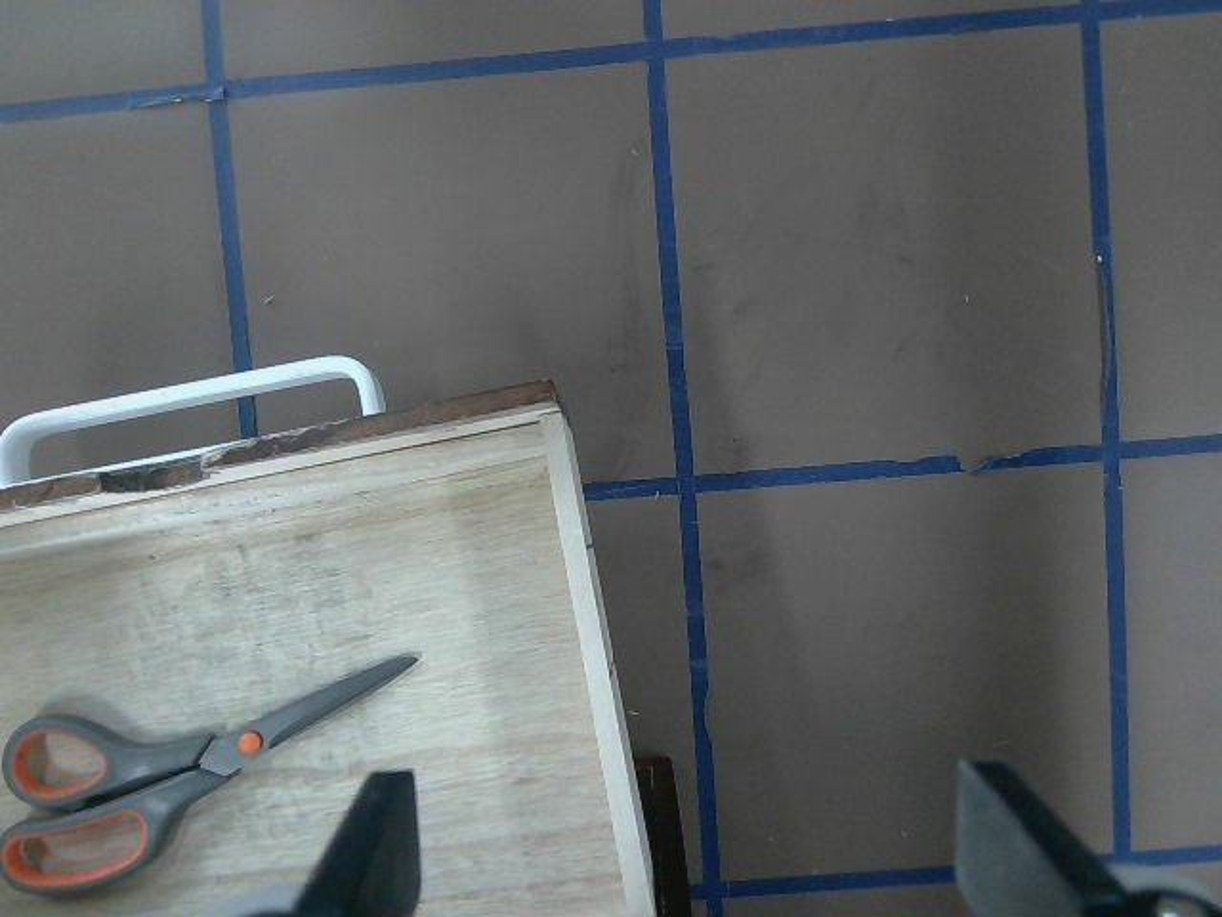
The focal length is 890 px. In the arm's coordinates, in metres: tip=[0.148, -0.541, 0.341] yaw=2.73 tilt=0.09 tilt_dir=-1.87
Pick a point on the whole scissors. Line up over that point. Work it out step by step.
Whole scissors: pixel (191, 755)
Where the gripper would land: (649, 556)
Error right in the picture: about -0.202 m
Error up in the picture: about -0.067 m
Picture right, in the arm's axes = (cos(yaw), sin(yaw)) = (cos(2.73), sin(2.73)) = (-0.916, 0.400)
Picture up, in the arm's axes = (-sin(yaw), cos(yaw)) = (-0.400, -0.916)
Move = error right * picture right + error up * picture up = -0.202 * (-0.916, 0.400) + (-0.067) * (-0.400, -0.916) = (0.212, -0.019) m
Goal = tip + move = (0.148, -0.541) + (0.212, -0.019) = (0.360, -0.560) m
Distance to move = sqrt(0.212^2 + (-0.019)^2) = 0.213 m
Lined up before the move (within 0.02 m)? 0.213 >= 0.02, so no
